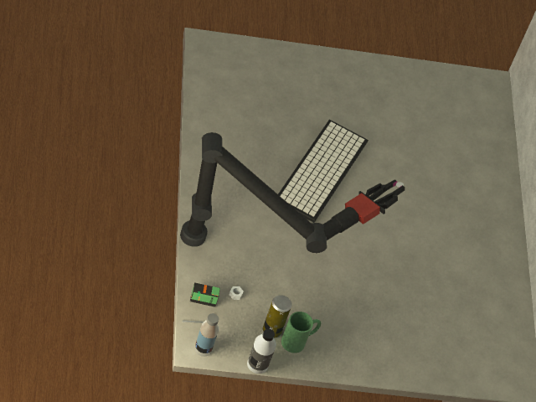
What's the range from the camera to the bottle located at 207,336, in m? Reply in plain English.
The camera is separated from the bottle located at 207,336 by 5.23 m.

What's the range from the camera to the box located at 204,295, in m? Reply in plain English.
The camera is separated from the box located at 204,295 by 5.37 m.

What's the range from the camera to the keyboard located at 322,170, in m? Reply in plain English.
The camera is separated from the keyboard located at 322,170 by 5.75 m.

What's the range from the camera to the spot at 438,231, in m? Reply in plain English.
The camera is separated from the spot at 438,231 by 5.73 m.

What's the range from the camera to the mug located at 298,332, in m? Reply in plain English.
The camera is separated from the mug located at 298,332 by 5.30 m.

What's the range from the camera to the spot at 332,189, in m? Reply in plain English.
The camera is separated from the spot at 332,189 by 5.72 m.

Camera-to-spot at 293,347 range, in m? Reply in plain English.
The distance between the lens and the spot at 293,347 is 5.35 m.

